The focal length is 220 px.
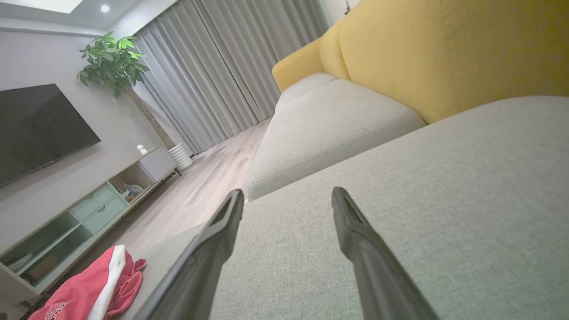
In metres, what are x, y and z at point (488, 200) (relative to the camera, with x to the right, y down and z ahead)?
(0.205, 0.023, 0.214)

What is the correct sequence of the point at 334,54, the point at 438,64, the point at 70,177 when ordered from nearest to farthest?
the point at 438,64 < the point at 334,54 < the point at 70,177

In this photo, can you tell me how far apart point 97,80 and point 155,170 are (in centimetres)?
133.2

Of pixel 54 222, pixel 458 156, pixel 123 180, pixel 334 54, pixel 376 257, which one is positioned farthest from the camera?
pixel 123 180

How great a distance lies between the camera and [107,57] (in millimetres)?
2458

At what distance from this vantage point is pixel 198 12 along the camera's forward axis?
293.5cm

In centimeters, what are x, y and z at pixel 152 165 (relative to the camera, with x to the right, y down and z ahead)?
(-154.0, -14.4, 253.8)

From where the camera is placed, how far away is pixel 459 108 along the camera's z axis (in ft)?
1.60

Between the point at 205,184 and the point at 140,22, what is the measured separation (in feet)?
8.81

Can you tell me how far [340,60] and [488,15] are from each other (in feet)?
3.80

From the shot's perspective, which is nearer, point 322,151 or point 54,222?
point 322,151

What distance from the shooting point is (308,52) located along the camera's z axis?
2414mm

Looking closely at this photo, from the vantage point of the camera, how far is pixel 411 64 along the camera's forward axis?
1.844 ft

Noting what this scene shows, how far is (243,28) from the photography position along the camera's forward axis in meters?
3.01

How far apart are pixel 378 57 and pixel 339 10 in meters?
1.75

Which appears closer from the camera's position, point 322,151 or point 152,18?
point 322,151

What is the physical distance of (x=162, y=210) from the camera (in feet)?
6.67

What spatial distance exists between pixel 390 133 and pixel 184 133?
3771 millimetres

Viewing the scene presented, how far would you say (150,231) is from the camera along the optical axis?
174.2 cm

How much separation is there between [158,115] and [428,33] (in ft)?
12.56

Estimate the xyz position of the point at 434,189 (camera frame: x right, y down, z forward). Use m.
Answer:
(0.178, 0.013, 0.259)

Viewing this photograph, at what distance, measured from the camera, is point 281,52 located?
3119 mm

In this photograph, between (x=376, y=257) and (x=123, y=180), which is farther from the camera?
(x=123, y=180)
